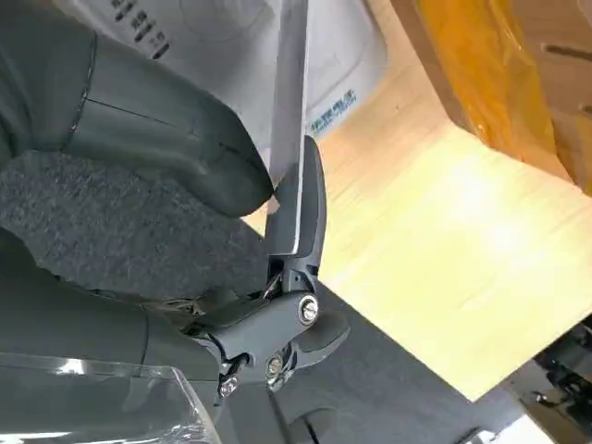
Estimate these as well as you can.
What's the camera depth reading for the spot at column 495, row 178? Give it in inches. about 11.4 inches
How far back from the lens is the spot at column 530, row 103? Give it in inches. about 6.4 inches
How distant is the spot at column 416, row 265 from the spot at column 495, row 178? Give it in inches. about 3.3 inches
